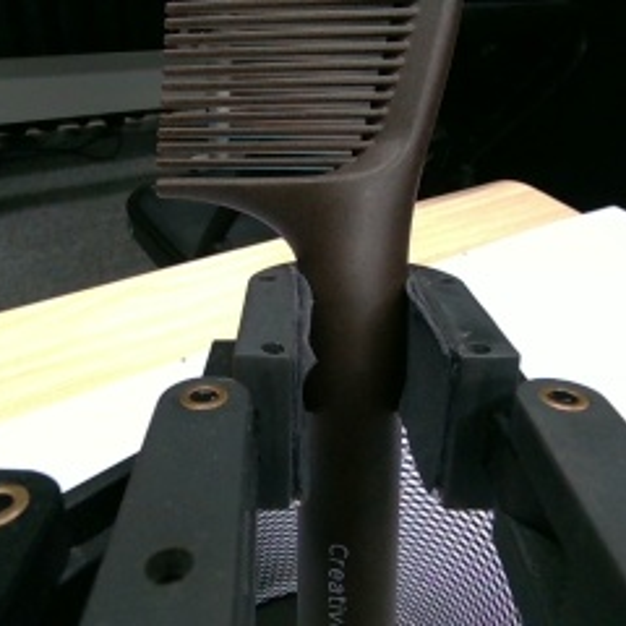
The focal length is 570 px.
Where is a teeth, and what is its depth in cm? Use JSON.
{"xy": [280, 76], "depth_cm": 9.6}
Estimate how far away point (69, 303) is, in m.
0.329
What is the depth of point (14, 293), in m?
1.246
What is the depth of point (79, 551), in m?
0.067
